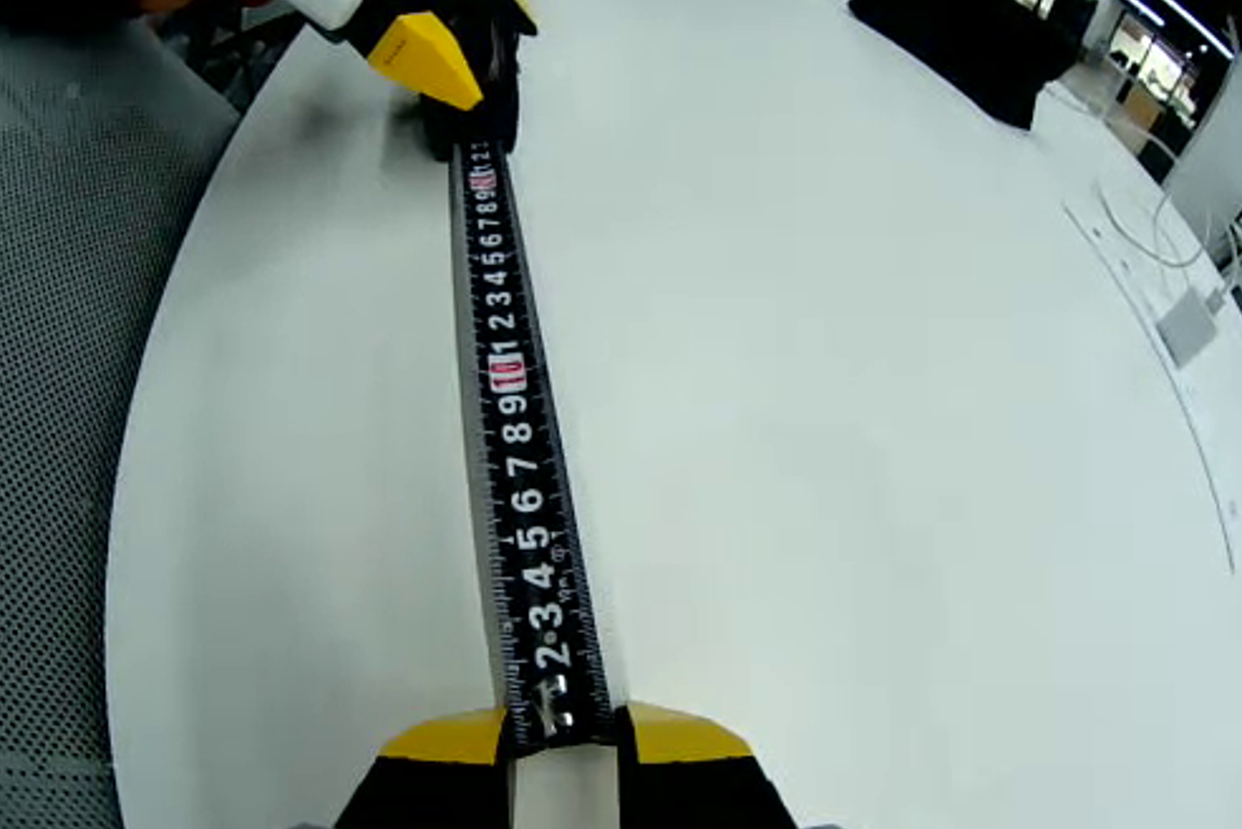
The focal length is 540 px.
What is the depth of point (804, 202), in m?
0.199
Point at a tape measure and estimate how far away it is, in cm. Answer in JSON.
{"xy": [542, 626], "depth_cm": 12.3}
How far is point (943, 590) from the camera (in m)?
0.129
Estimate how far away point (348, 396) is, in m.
0.164
